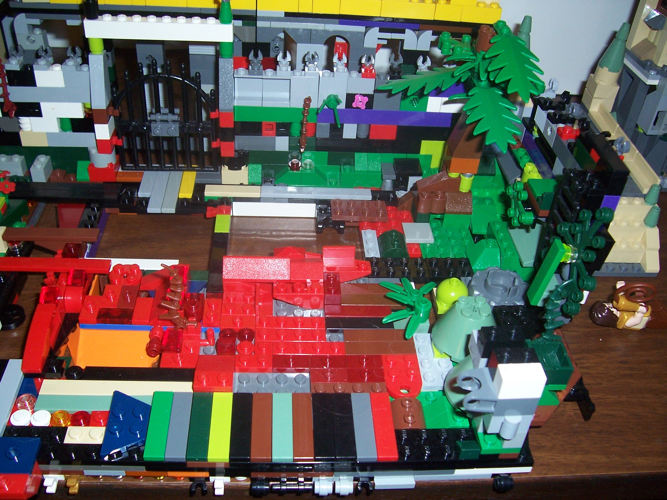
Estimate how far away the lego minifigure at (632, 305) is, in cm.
33.1
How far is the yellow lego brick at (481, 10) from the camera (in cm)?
39.1
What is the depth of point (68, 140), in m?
0.406
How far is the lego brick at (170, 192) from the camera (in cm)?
38.8
